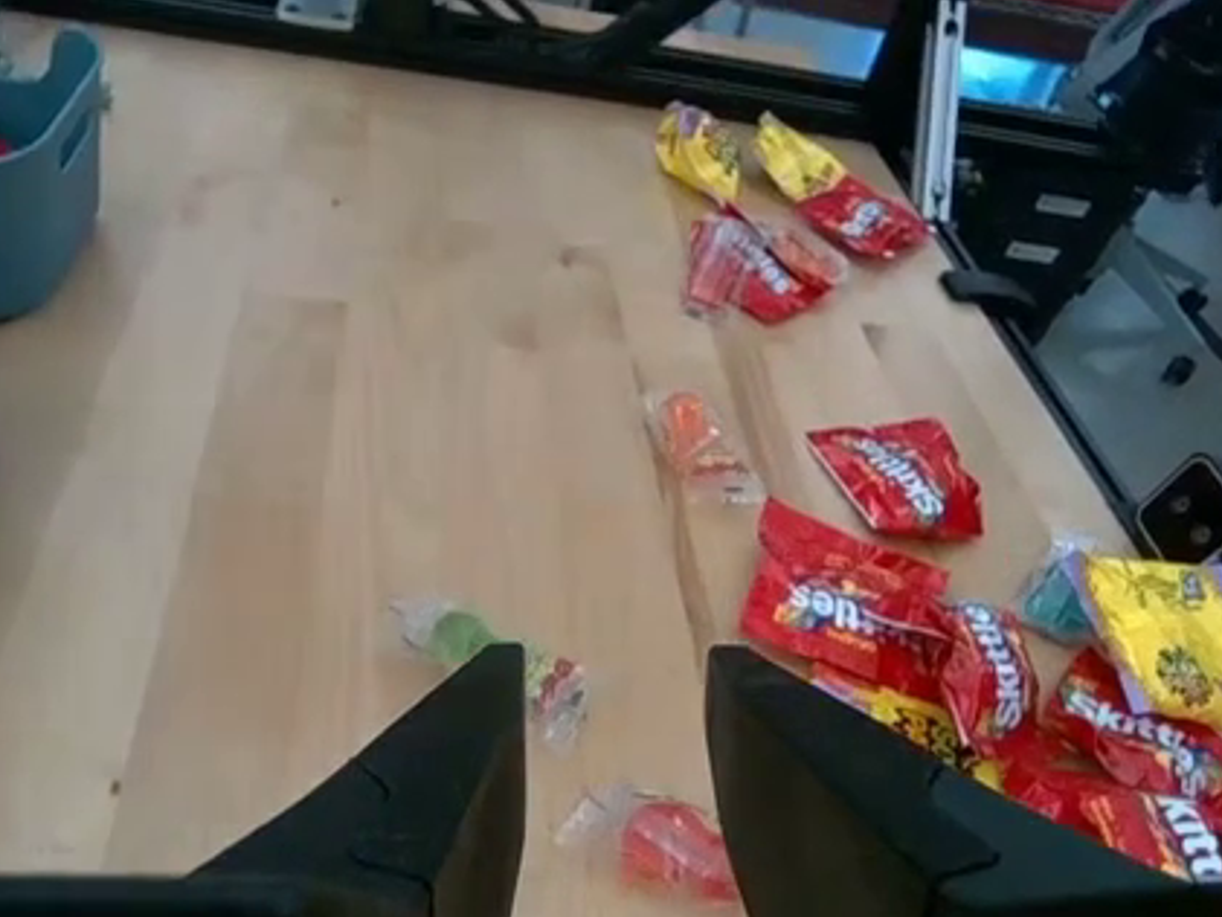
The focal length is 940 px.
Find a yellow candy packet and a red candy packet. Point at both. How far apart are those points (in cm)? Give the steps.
Yellow candy packet: pixel (1162, 607), depth ≈ 37.5 cm
Red candy packet: pixel (892, 462), depth ≈ 42.7 cm
Gap across the image ≈ 10.9 cm
Depth gap = 42.7 − 37.5 = 5.2 cm
Straight-line distance = √(gap across the image² + depth gap²) = √(10.9² + 5.2²) = 12.1 cm
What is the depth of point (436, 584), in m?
0.348
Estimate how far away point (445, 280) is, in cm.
48.3
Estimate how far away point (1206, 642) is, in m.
0.370
